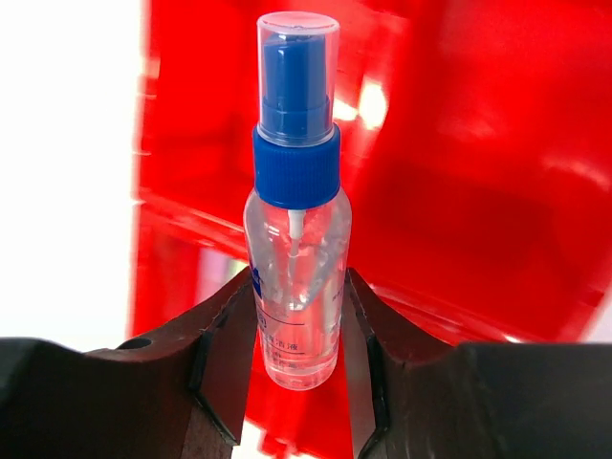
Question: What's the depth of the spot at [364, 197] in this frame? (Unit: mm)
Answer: About 248 mm

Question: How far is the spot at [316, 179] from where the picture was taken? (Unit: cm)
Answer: About 10.0 cm

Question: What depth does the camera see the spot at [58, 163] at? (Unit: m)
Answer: About 0.342 m

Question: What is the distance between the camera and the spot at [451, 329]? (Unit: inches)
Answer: About 6.9 in

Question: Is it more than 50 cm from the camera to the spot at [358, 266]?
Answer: No

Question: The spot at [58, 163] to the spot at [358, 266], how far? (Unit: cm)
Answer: About 30.8 cm

